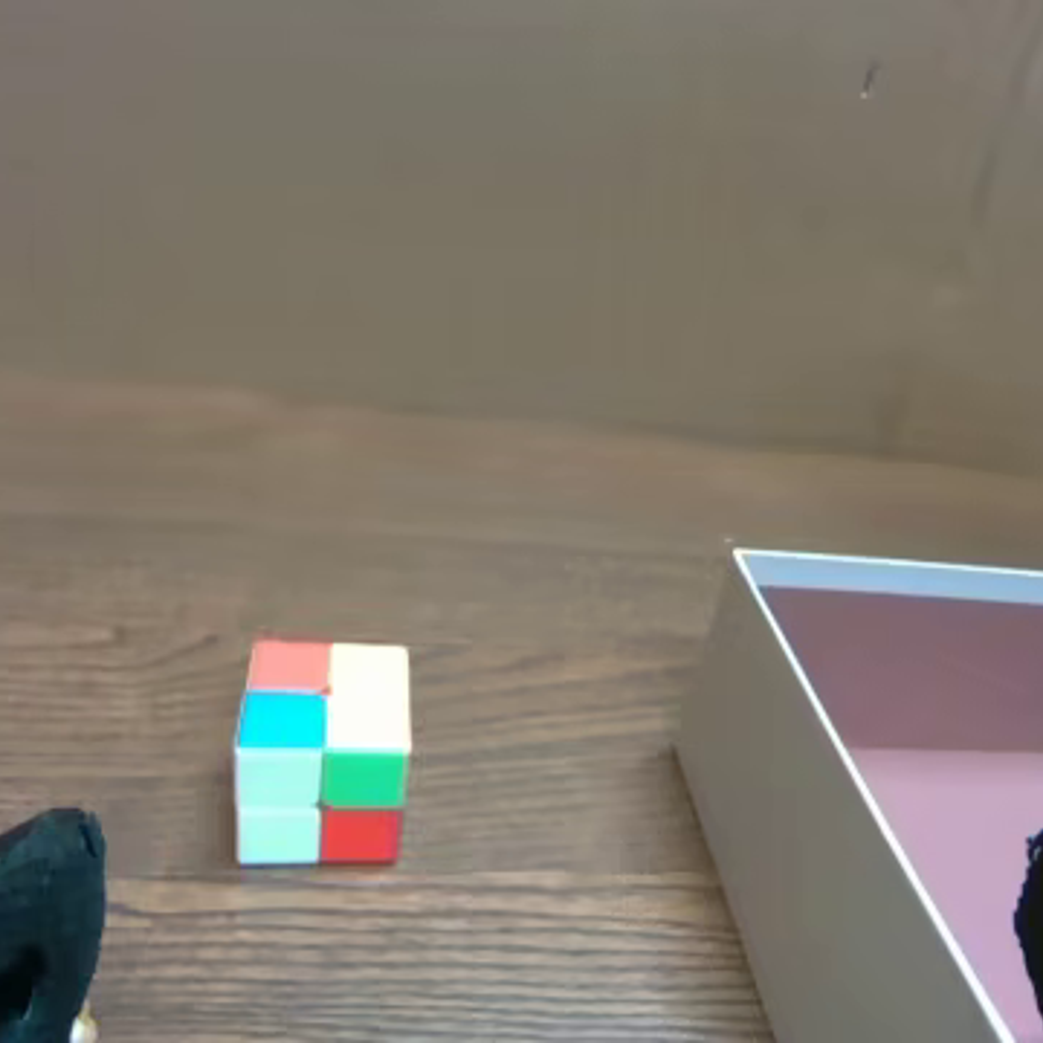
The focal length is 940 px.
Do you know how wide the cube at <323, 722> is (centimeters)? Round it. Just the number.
5
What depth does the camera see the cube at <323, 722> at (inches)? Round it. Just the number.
11
